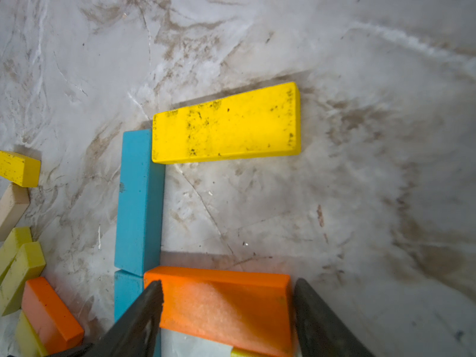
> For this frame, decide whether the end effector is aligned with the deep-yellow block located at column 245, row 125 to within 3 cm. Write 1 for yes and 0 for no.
0
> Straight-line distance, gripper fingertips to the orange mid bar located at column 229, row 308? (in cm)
1.0 cm
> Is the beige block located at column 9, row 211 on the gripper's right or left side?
left
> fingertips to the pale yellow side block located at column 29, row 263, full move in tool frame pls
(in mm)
left: 206 mm, down: 78 mm and forward: 83 mm
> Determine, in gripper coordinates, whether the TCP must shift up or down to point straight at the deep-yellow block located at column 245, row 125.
up
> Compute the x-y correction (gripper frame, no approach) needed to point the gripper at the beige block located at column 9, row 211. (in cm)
left: 26.0 cm and down: 5.1 cm
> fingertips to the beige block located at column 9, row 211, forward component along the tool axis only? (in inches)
5.1 in
